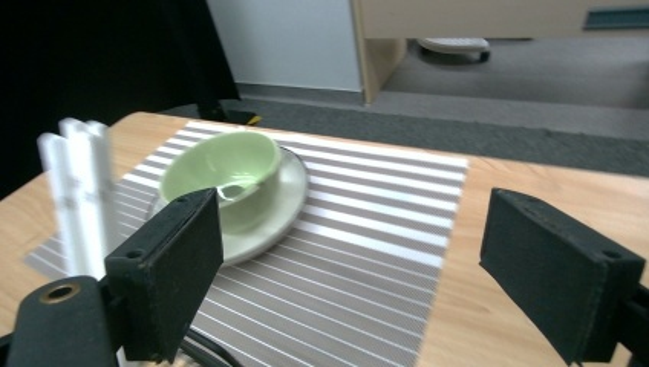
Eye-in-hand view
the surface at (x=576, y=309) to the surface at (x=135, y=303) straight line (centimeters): 8.7
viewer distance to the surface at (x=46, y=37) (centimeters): 121.4
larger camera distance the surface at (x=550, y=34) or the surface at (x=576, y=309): surface at (x=550, y=34)
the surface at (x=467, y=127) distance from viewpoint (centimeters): 134.7
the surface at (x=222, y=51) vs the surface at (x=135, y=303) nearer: surface at (x=135, y=303)
